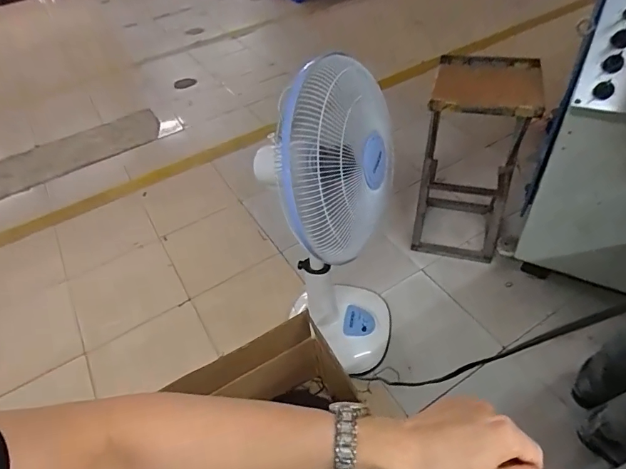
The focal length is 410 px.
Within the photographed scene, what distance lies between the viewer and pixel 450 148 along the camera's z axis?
1.79 metres

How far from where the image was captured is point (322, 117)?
728 mm

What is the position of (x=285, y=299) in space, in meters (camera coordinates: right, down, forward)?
(-0.107, 0.253, 1.604)

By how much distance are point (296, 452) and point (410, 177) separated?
1.79 meters

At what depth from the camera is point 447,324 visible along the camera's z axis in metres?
1.43

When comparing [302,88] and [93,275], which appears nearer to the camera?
[302,88]

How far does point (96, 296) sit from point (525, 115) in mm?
1837

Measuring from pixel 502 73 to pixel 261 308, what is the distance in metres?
1.16

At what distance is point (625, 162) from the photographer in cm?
106.1

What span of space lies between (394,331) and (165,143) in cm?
188.4

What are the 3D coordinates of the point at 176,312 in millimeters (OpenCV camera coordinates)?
(-532, 304, 1610)

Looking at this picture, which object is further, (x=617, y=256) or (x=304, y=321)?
(x=617, y=256)

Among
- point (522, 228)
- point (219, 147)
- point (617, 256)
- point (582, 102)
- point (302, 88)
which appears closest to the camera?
point (302, 88)

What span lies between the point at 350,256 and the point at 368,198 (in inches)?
5.39

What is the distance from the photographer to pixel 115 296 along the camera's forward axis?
6.156 feet

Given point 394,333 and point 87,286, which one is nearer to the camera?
point 394,333

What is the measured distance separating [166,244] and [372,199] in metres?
1.28

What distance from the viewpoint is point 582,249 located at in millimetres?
1317

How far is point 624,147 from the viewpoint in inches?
40.77

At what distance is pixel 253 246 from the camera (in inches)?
70.56

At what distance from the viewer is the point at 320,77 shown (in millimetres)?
748

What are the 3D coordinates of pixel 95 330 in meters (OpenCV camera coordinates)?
(-0.967, 0.427, 1.840)

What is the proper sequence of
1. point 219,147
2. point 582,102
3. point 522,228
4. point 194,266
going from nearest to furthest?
point 582,102 → point 522,228 → point 194,266 → point 219,147
